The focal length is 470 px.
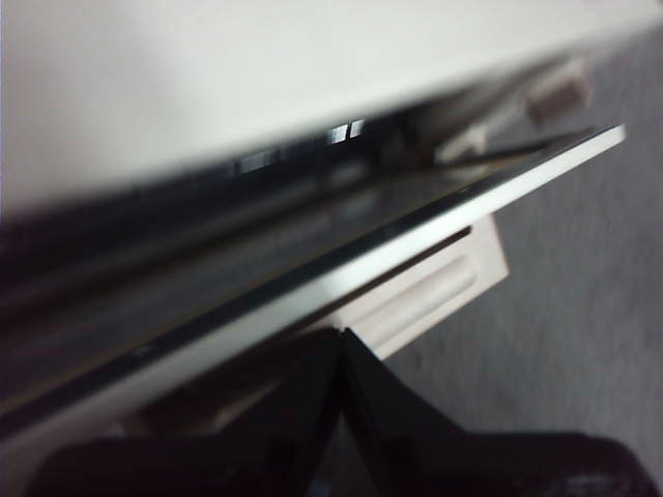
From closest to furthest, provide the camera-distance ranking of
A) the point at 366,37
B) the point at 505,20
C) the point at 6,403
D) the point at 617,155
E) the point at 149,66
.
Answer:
the point at 6,403 < the point at 149,66 < the point at 366,37 < the point at 505,20 < the point at 617,155

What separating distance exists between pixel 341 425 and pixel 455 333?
25.2 cm

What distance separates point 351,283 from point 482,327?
0.28 m

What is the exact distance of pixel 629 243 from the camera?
0.46 metres

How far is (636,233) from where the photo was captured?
1.540 feet

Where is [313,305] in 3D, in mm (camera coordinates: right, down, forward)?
(-6, 14, 114)

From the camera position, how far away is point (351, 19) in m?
0.14

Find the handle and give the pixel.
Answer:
[425,294]

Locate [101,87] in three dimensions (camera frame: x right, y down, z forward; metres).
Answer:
(-0.055, -0.038, 0.110)

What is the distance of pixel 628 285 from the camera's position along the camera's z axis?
446mm

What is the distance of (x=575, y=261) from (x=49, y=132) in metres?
0.43

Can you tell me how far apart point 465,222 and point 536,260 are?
12.15 inches

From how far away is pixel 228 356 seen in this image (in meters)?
0.11

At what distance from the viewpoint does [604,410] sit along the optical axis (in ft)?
1.30

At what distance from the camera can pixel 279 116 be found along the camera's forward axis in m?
0.13

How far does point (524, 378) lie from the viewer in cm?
37.4

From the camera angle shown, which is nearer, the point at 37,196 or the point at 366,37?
the point at 37,196

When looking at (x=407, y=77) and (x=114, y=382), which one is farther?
(x=407, y=77)
